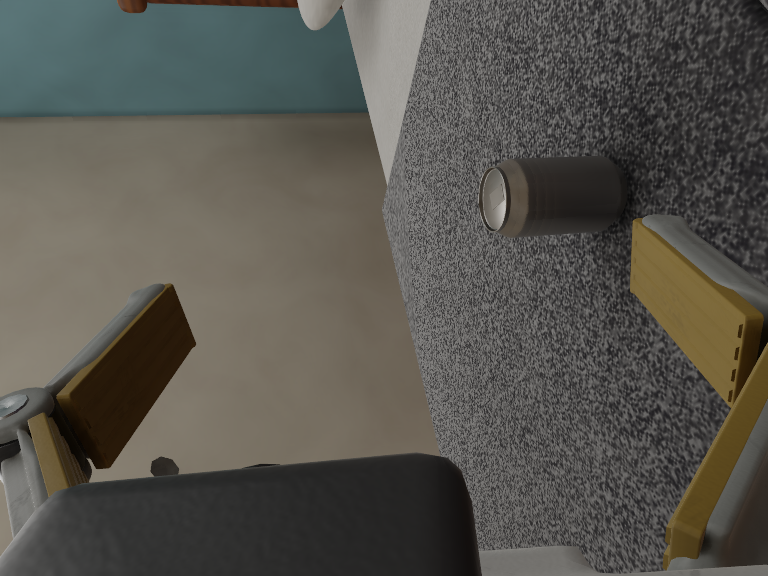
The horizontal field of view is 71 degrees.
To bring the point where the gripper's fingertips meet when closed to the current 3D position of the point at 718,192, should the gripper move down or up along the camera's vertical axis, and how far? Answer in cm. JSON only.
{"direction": "up", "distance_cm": 6.4}

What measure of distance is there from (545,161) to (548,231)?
0.06 m

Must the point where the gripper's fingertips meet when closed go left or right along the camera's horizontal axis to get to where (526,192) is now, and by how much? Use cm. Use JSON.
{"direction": "right", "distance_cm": 10.8}

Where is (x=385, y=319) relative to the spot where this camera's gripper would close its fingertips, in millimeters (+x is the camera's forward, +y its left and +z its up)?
(1884, -2, -122)

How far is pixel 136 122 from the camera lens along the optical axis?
2.38 metres

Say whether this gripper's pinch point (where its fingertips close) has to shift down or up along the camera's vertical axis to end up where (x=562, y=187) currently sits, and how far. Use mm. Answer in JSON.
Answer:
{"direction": "up", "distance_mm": 79}

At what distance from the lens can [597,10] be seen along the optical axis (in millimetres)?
466

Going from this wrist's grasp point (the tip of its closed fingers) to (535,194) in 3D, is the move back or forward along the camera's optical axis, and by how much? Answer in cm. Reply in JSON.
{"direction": "forward", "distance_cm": 24.9}

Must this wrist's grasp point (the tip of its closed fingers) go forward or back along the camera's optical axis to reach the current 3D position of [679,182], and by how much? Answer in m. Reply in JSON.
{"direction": "forward", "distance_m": 0.221}

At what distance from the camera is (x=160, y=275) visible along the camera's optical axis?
2.01m

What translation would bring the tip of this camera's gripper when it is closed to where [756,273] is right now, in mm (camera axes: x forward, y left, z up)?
(167, -232, 8)

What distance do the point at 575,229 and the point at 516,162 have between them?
78 millimetres

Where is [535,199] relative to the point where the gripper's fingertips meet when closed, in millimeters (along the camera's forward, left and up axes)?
(250, -115, 69)

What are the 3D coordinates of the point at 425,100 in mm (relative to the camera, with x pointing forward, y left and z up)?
(925, -72, 324)

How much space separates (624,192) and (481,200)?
0.12m

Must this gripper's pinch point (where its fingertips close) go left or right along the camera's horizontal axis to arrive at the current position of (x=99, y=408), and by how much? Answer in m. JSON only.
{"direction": "left", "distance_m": 0.075}

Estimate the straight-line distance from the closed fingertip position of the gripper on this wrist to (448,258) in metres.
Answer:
0.72

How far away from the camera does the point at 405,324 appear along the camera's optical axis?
2.06m

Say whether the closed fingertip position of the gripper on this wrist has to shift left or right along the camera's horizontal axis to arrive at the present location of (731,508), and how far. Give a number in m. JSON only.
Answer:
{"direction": "right", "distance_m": 0.042}

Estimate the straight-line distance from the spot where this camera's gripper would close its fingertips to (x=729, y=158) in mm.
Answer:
297
